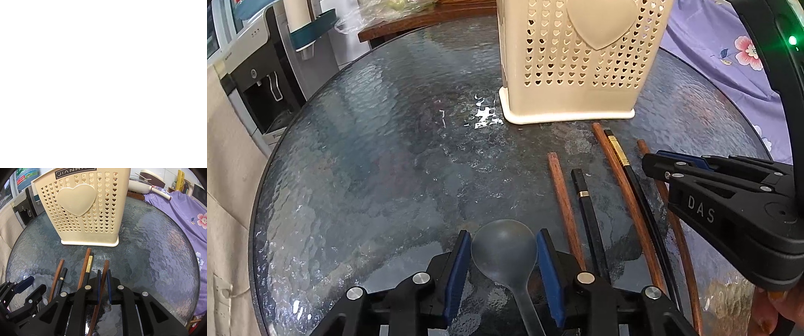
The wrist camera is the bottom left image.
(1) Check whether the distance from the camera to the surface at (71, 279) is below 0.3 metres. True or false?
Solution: True
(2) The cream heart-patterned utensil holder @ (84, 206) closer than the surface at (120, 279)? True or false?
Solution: True
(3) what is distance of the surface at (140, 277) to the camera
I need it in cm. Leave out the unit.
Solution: 12.6
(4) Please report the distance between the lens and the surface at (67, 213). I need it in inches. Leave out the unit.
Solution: 4.1
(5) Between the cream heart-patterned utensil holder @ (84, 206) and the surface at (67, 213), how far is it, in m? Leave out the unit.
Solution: 0.030
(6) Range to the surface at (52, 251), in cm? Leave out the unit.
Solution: 16.2
